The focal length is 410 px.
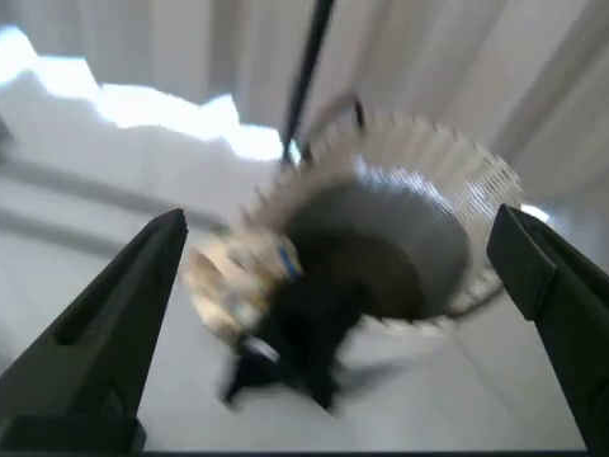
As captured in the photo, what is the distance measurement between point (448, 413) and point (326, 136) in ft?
2.222

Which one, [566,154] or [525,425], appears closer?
[525,425]

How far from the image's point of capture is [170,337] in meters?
0.831

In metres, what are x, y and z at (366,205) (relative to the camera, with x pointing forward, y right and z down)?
(0.825, 0.124, -0.048)

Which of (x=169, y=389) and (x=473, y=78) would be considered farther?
(x=473, y=78)

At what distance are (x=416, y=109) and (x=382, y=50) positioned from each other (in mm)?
185

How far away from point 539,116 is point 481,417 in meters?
0.765

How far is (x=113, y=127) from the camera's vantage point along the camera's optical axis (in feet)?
3.716

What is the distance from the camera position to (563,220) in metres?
1.302

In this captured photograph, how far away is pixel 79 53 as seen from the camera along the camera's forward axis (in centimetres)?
112.2

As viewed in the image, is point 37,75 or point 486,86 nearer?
point 486,86

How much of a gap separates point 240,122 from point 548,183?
0.966 m

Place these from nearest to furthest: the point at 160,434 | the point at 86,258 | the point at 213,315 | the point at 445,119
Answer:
the point at 213,315 < the point at 160,434 < the point at 86,258 < the point at 445,119

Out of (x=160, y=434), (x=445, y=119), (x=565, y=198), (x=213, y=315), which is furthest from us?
(x=565, y=198)

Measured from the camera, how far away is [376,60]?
3.167 feet

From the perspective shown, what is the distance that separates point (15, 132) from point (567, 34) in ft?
4.395

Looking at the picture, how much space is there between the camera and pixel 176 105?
1.179 meters

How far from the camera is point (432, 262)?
2.844ft

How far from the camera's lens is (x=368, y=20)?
2.941 feet

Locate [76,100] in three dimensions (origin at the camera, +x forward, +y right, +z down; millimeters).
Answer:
(1158, -647, -363)

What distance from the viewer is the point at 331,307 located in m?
0.415

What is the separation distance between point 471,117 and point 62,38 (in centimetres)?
111.0

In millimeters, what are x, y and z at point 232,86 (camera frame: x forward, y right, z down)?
(1098, -192, -380)
